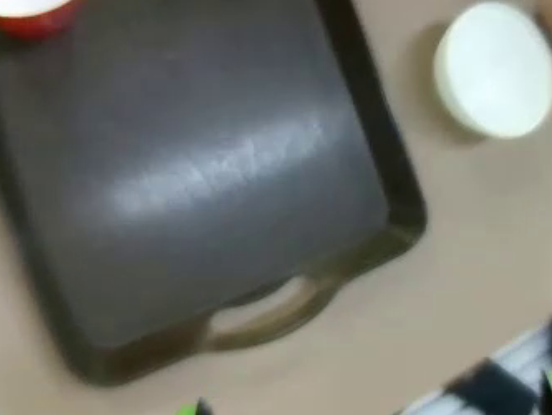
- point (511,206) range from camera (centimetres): 50.2
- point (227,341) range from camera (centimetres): 41.7
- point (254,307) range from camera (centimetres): 43.7
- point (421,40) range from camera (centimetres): 47.0
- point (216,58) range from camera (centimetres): 42.5
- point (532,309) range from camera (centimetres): 51.1
